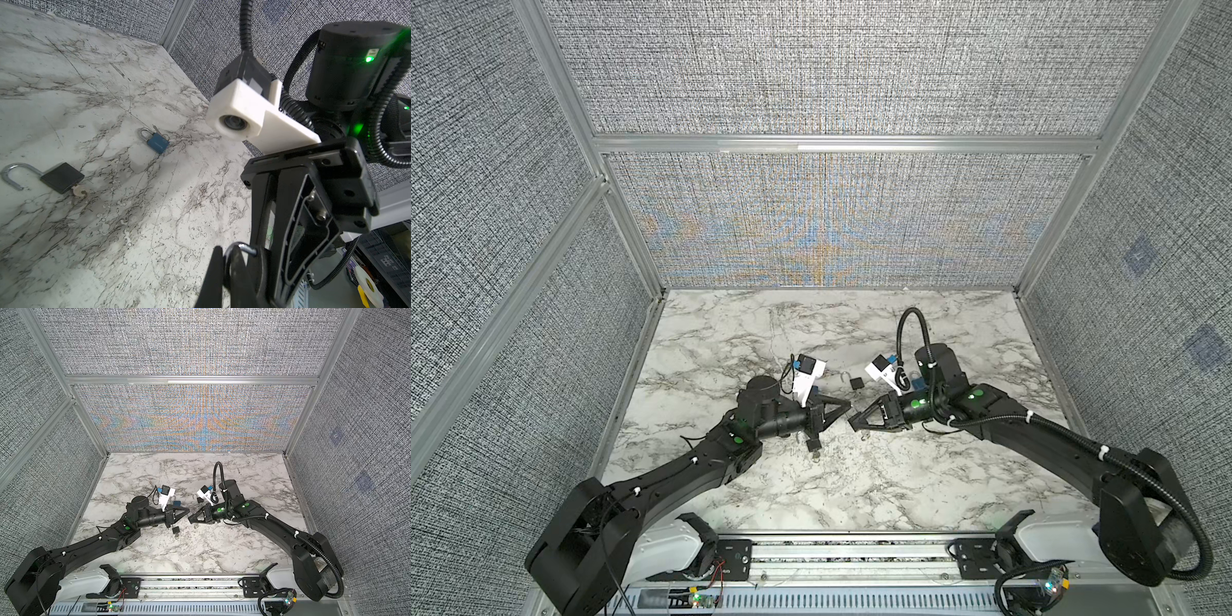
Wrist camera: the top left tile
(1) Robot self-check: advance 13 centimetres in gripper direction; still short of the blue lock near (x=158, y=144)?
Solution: yep
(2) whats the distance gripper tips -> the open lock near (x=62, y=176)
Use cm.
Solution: 24.8 centimetres
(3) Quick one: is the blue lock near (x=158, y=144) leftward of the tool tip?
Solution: yep
